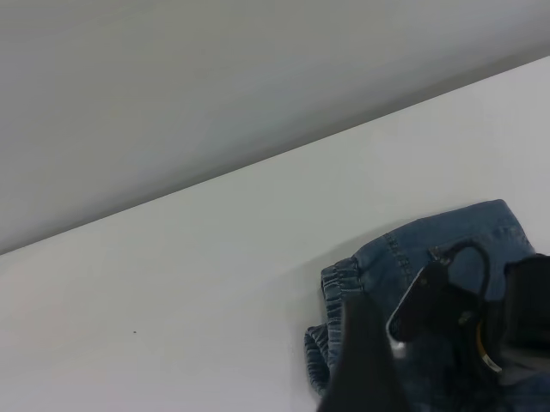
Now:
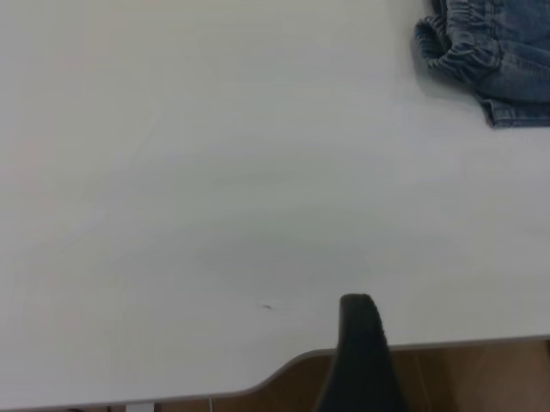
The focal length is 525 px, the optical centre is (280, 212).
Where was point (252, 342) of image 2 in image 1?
out of view
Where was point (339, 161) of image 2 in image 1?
out of view
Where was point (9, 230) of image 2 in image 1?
out of view
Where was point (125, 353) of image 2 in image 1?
out of view
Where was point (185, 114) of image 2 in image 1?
out of view
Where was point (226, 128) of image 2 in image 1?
out of view
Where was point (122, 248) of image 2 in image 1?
out of view
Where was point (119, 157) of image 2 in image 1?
out of view
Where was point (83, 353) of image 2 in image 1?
out of view
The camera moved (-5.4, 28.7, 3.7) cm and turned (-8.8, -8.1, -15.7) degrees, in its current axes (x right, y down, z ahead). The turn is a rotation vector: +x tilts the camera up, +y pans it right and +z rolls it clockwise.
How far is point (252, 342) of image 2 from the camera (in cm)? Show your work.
In image 1: out of view, so can't triangulate
Depth by eye ≈ 37.2 cm
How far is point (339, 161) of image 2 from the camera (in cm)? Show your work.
In image 1: out of view, so can't triangulate
Depth by eye ≈ 44.3 cm
